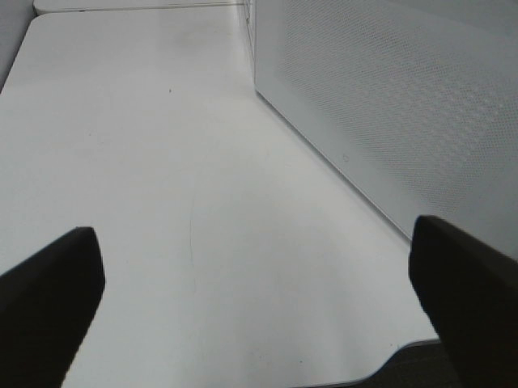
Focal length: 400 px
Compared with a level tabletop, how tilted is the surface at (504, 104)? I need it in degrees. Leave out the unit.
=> 88
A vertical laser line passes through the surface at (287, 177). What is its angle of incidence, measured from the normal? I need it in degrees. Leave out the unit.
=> 0
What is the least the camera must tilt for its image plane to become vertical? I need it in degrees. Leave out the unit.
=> 54
